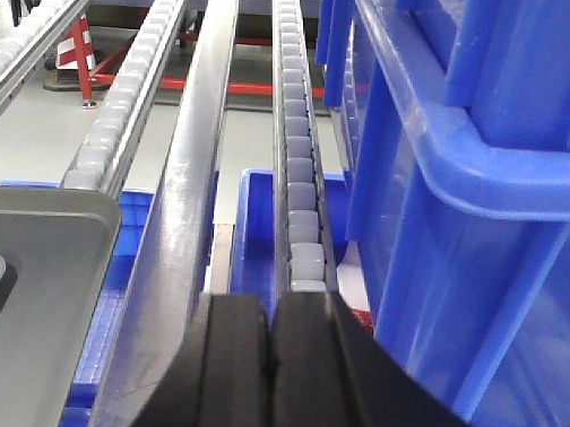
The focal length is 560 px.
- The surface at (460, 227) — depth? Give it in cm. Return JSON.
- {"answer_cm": 20}
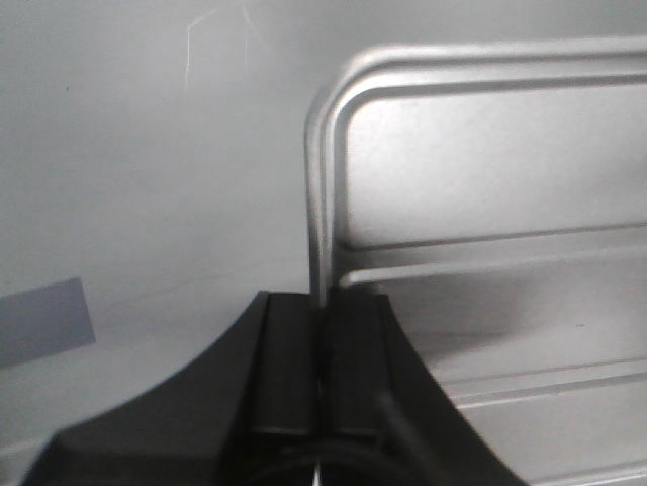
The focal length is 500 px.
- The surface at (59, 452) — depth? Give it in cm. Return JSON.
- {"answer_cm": 5}
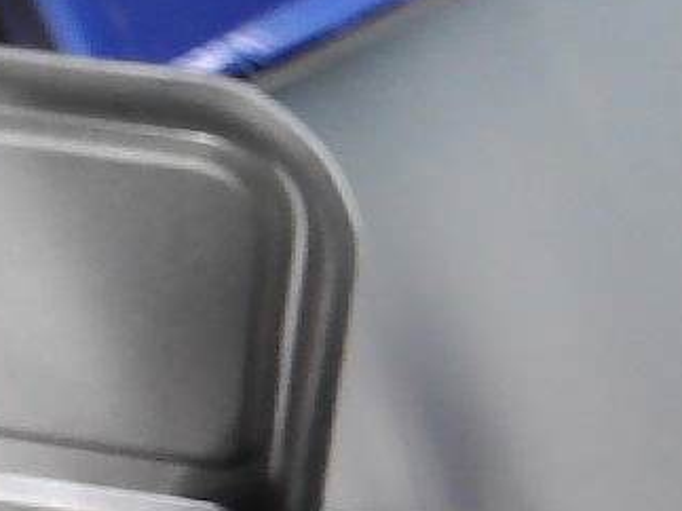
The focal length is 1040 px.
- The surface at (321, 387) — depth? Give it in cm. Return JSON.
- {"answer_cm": 12}
